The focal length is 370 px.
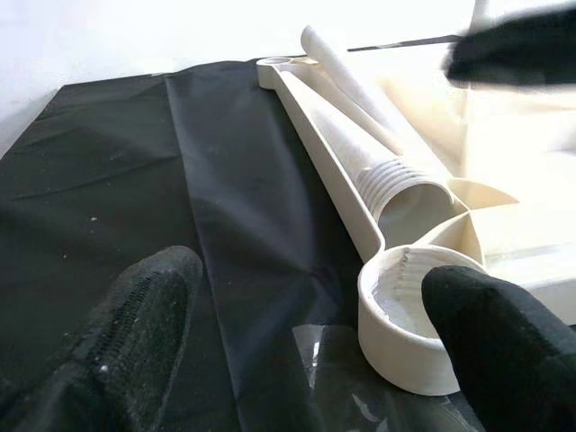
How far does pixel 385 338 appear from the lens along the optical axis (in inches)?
6.02

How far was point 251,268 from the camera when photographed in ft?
0.762

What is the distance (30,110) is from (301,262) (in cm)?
65.1

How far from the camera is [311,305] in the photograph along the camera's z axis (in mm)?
205

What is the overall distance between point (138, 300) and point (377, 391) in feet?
0.432

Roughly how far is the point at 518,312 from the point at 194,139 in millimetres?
385

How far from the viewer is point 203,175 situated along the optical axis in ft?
1.115

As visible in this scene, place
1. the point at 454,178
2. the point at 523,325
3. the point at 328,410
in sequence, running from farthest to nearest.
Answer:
the point at 454,178, the point at 328,410, the point at 523,325

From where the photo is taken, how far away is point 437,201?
226mm

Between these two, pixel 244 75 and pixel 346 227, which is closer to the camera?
pixel 346 227

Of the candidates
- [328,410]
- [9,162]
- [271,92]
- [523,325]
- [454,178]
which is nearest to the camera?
[523,325]

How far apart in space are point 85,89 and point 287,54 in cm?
36.2

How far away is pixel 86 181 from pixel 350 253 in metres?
0.257

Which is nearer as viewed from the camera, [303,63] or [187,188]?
[187,188]

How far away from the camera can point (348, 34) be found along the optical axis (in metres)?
0.708

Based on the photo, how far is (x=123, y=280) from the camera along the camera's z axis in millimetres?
74

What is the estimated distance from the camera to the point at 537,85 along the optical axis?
0.175m

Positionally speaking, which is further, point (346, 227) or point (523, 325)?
point (346, 227)

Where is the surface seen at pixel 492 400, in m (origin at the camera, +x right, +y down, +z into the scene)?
(0.040, 0.036, 0.072)

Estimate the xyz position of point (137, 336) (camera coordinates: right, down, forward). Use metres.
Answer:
(-0.027, 0.021, 0.063)

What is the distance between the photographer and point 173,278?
3.16 inches

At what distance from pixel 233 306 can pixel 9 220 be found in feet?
0.701

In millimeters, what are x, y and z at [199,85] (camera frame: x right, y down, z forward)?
(-148, -210, 591)
